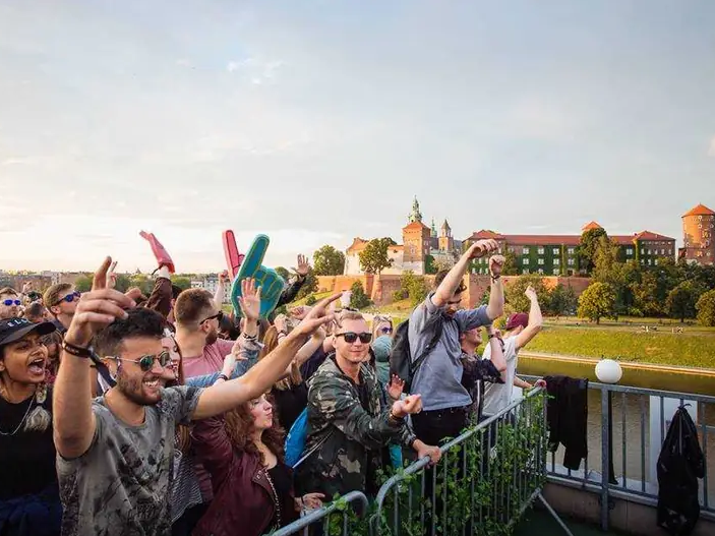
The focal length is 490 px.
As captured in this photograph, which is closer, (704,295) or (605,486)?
(605,486)

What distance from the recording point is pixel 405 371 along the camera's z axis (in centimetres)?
396

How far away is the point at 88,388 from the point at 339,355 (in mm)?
1704

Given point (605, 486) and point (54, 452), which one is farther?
point (605, 486)

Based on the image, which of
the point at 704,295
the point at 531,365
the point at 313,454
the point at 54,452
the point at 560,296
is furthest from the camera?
the point at 560,296

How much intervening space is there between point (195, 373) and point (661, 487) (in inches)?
164

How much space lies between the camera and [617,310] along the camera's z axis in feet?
179

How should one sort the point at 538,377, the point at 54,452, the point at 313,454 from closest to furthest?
the point at 54,452
the point at 313,454
the point at 538,377

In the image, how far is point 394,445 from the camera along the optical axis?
369cm

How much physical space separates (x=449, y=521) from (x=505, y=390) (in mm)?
2062

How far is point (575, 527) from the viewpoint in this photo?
4.80 meters

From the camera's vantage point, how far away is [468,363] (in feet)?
14.1

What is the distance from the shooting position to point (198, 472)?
247 cm

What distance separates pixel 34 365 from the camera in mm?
2247

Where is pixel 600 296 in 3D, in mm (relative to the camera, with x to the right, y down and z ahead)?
(24716, 2927, 50661)

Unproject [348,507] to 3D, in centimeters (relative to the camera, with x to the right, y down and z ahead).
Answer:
(-4, 111, 228)

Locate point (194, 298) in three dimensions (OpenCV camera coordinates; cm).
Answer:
(-110, 21, 329)

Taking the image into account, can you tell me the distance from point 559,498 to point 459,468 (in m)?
2.28

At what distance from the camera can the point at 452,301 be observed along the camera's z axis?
3974 millimetres

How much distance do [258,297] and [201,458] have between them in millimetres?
1129

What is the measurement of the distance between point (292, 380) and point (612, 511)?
3501mm

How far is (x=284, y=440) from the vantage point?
2.92 m

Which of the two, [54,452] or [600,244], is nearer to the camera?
[54,452]
